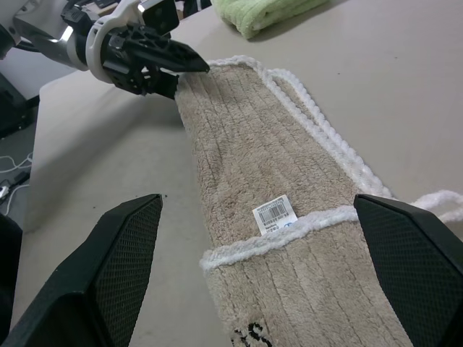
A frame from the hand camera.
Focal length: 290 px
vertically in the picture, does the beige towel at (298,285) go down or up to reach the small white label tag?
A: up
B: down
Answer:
A
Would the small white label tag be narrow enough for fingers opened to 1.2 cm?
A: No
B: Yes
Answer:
A
